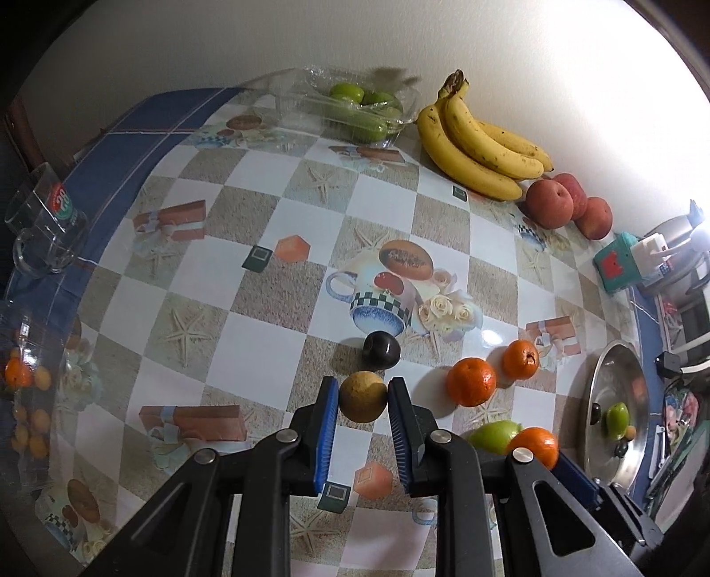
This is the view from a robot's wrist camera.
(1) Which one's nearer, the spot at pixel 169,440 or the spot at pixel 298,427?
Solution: spot at pixel 298,427
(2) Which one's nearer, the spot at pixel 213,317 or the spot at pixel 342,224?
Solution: spot at pixel 213,317
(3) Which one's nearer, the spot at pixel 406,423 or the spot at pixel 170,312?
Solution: spot at pixel 406,423
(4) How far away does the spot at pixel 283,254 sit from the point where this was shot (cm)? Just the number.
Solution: 22.7
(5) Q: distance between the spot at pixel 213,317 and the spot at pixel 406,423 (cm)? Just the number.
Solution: 17.9
